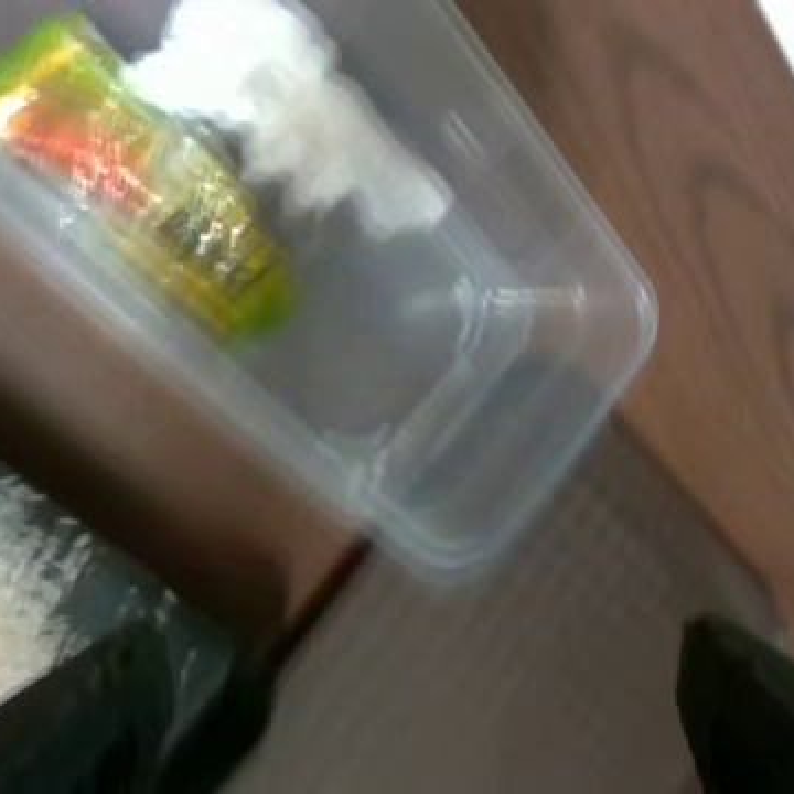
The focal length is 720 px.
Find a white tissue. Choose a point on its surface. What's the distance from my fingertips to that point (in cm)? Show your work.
Where the fingertips would meet: pixel (409, 652), depth ≈ 9.5 cm
White tissue: pixel (239, 69), depth ≈ 29.0 cm
Forward = object depth − fingertip depth = 29.0 − 9.5 = 19.5 cm
Right of the fingertips ≈ -7.1 cm
Down from the fingertips ≈ -16.8 cm
Distance = √(forward² + right² + down²) = √(19.5² + (-7.1)² + (-16.8)²) = 26.7 cm
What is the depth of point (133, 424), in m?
0.291
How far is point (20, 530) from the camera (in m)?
0.275
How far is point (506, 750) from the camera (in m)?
0.389
